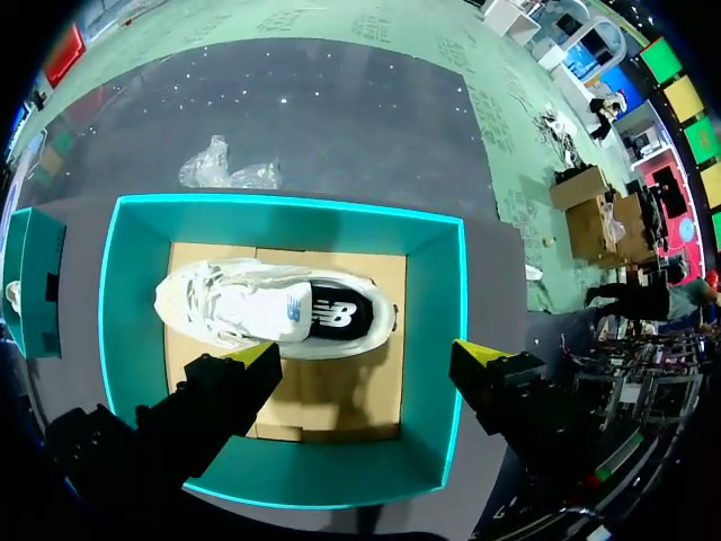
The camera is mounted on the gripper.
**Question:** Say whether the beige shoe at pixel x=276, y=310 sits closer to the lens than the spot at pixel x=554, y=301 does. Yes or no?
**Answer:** Yes.

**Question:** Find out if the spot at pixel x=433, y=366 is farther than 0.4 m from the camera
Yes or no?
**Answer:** No.

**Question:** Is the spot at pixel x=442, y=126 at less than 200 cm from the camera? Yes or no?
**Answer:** Yes.

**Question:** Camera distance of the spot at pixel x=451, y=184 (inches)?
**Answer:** 53.6 in.

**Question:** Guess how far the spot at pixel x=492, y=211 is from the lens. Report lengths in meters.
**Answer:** 1.406 m.

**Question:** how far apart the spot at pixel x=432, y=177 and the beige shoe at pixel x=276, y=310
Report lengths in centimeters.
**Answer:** 133.3 cm.

